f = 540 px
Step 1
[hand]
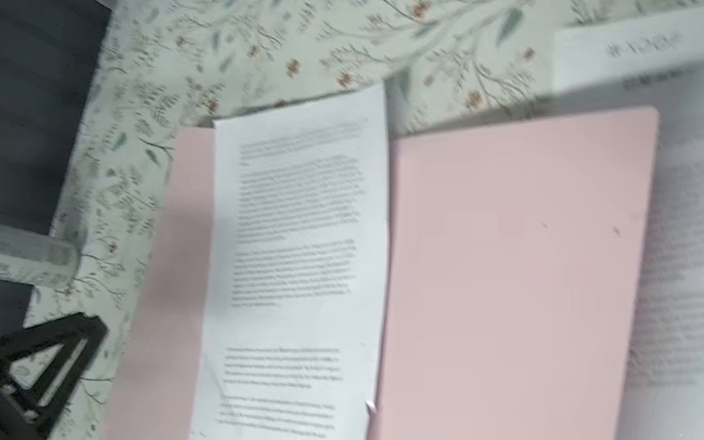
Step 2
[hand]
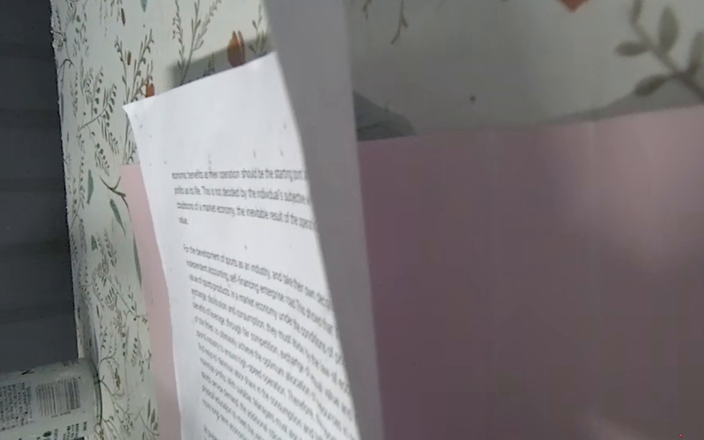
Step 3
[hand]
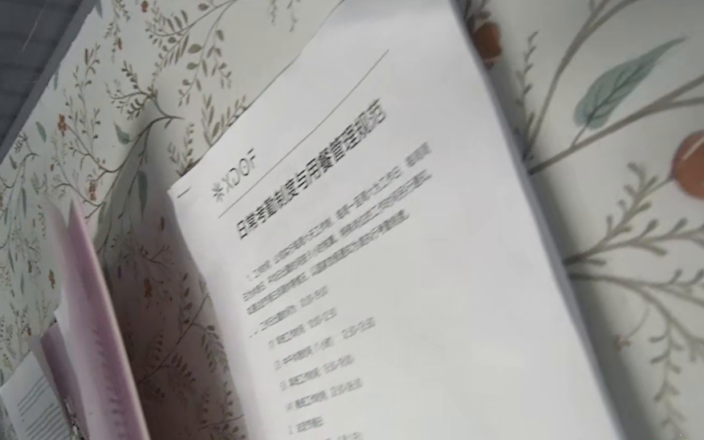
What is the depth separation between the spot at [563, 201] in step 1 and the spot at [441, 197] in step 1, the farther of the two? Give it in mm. 74 mm
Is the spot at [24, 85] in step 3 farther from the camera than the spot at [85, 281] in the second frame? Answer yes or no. Yes
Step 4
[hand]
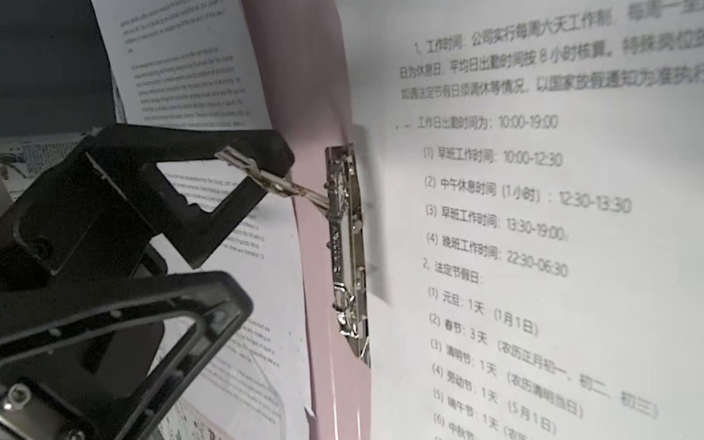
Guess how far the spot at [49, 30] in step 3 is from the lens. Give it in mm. 505 mm
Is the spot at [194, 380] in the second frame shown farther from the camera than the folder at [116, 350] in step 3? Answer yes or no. No
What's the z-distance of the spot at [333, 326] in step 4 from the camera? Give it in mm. 274 mm
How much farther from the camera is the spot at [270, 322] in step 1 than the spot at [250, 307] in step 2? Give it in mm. 313 mm
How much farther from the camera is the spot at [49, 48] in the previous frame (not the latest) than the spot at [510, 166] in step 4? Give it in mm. 371 mm
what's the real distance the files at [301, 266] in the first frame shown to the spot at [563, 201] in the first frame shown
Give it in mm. 235 mm
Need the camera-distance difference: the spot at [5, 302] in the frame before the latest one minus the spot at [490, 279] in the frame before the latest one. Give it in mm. 498 mm
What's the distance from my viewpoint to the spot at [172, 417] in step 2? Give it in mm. 275 mm
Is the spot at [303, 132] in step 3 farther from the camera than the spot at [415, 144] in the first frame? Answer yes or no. No
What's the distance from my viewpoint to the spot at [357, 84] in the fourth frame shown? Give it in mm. 220 mm
